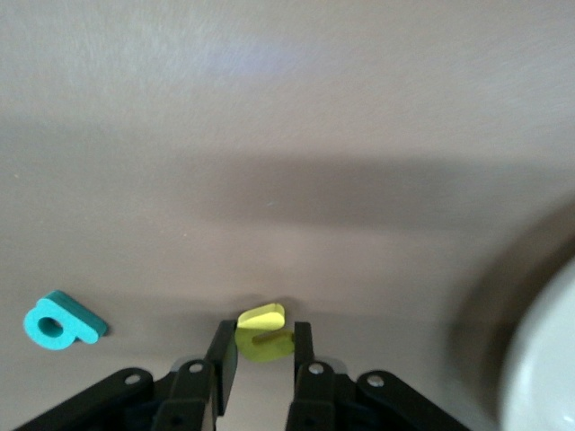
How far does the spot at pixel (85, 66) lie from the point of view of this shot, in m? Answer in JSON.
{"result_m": 0.138}
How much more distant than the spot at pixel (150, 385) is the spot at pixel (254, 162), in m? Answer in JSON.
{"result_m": 0.038}
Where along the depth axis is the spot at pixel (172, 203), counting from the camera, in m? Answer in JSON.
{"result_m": 0.153}
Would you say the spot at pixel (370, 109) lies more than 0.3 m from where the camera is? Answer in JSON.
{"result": false}
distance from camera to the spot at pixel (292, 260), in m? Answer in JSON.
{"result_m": 0.161}
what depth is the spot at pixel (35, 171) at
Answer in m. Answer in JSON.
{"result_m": 0.149}
